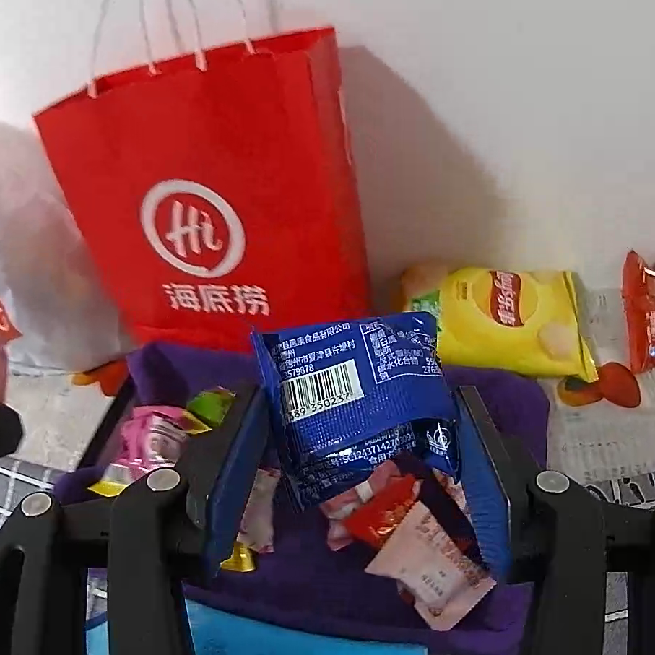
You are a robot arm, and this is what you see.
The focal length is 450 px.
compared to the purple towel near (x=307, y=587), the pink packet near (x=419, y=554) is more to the right in this shot.
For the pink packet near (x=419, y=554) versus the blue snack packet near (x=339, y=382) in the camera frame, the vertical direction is down.
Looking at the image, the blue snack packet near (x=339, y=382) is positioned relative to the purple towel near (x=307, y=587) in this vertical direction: up.
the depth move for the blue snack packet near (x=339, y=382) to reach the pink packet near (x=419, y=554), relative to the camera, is farther
